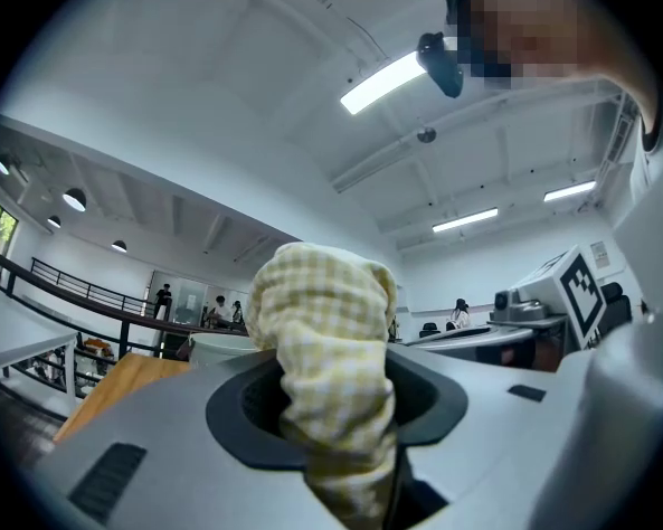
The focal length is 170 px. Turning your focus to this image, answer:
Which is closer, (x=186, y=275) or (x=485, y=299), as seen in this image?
(x=485, y=299)

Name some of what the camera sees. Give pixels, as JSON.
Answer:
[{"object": "cloth", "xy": [321, 365]}]

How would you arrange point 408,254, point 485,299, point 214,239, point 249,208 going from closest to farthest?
point 249,208, point 485,299, point 408,254, point 214,239

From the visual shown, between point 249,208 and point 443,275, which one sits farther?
point 443,275

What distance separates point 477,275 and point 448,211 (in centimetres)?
165.3

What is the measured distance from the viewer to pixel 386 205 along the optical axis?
3.19 metres

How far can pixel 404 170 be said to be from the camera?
2.39m

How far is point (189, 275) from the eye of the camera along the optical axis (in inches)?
185.38

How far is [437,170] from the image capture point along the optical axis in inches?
88.65

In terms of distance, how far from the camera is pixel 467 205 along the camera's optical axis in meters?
2.69

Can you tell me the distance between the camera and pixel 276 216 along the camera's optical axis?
188.9cm

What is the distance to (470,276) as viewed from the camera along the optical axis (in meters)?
3.20

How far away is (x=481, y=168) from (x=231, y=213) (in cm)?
365.6

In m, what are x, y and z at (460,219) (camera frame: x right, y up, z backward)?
(2.154, 0.774, -2.371)

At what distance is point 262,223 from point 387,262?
2838 mm

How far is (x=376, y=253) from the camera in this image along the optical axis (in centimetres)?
340.7

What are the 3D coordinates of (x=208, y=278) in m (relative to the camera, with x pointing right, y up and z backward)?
(-4.283, -0.472, -5.160)

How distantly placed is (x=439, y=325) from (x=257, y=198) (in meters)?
4.42
